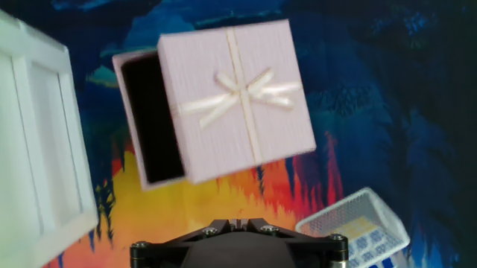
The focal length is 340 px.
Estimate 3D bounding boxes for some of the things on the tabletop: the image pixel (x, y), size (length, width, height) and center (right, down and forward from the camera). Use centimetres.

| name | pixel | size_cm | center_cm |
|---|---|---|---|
| pink gift box | [236, 99] | [15.3, 14.9, 9.9] | [0.1, -4.0, 39.6] |

